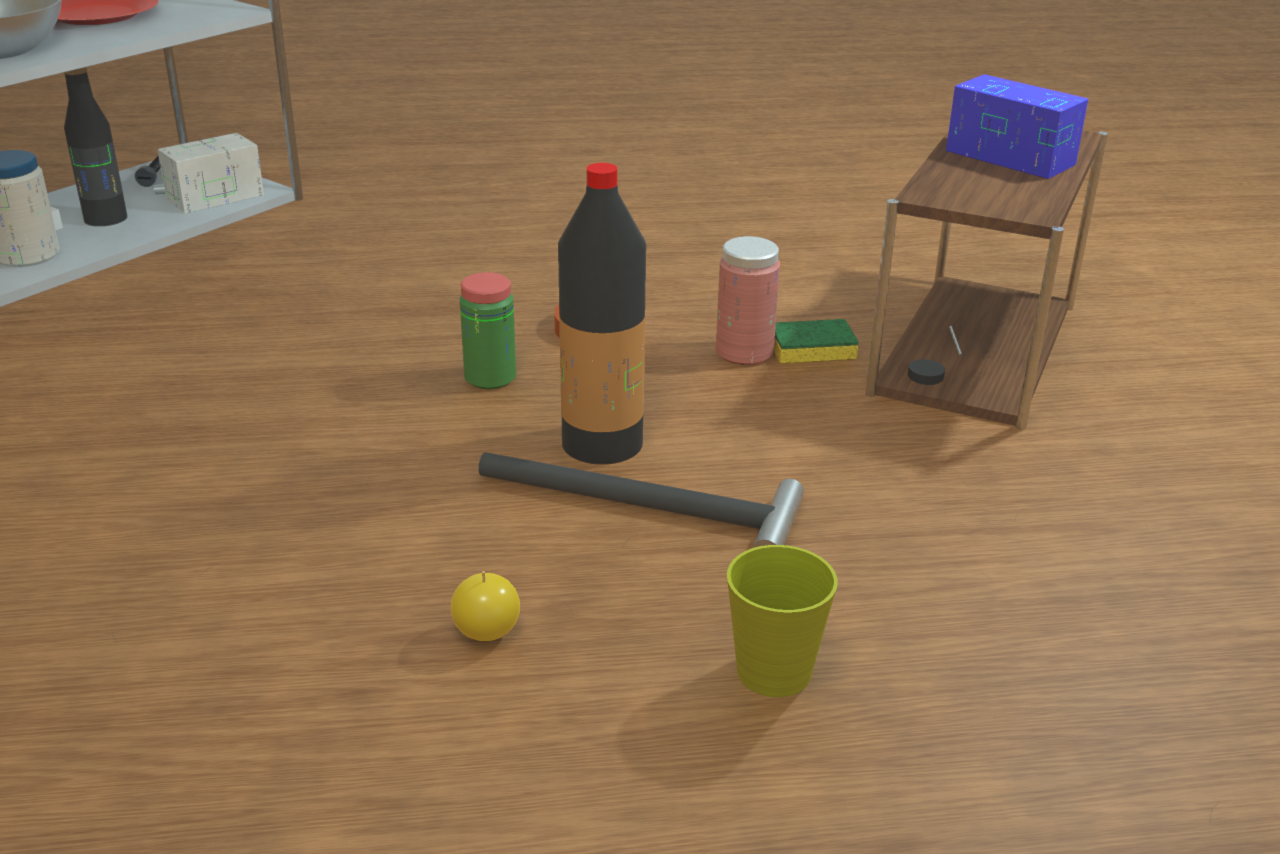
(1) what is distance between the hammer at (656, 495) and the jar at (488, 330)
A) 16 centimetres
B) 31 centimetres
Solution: B)
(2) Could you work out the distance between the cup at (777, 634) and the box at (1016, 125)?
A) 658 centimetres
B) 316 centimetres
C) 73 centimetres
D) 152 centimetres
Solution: C)
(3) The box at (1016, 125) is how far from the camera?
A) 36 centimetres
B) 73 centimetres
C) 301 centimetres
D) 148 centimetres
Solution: D)
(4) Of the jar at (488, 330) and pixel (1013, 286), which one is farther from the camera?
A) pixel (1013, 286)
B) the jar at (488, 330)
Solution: A)
